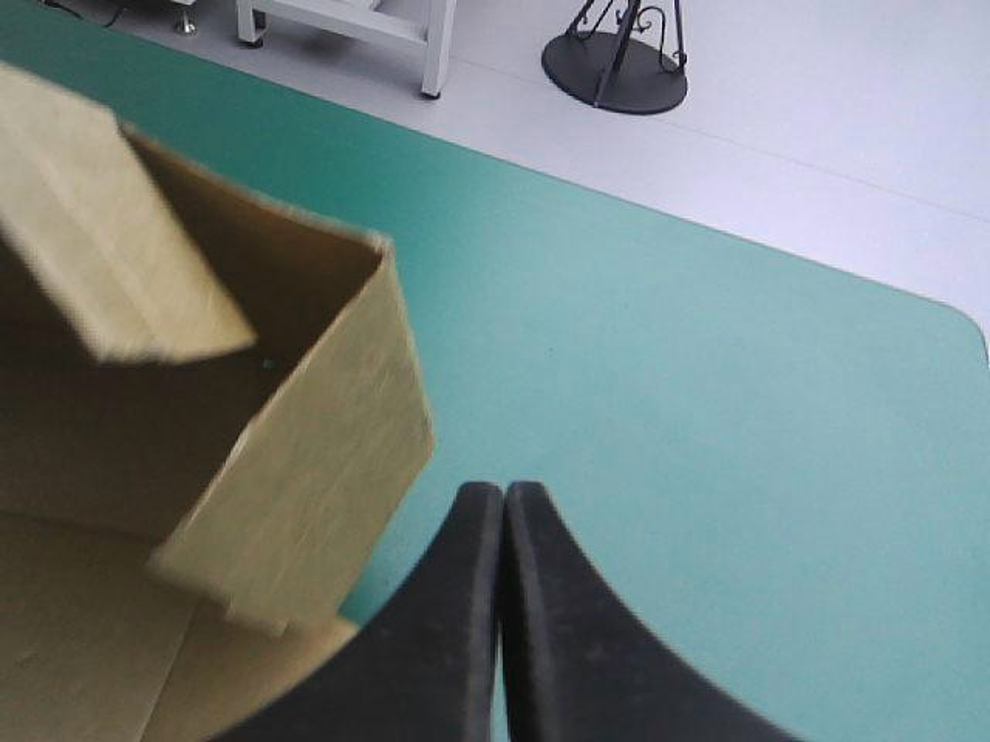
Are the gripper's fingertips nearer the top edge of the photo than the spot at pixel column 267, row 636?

yes

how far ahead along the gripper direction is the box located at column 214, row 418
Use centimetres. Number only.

31.5

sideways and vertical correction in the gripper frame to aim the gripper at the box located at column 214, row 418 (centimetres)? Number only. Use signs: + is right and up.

[-17.2, -13.9]

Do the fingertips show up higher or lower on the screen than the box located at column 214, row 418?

lower

